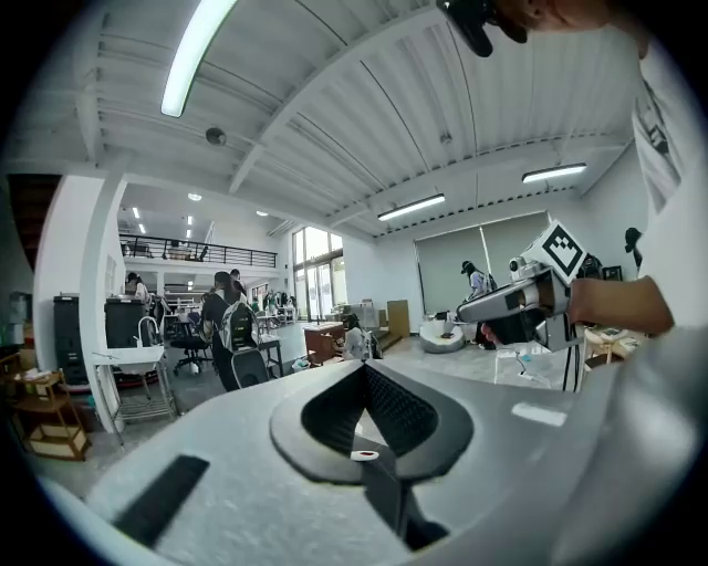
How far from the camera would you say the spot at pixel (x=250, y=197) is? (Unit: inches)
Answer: 80.3 inches.
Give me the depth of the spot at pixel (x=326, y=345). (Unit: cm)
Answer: 243.3 centimeters.
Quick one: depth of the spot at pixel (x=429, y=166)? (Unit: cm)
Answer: 205.3 centimeters.
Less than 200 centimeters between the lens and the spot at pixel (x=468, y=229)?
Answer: No.
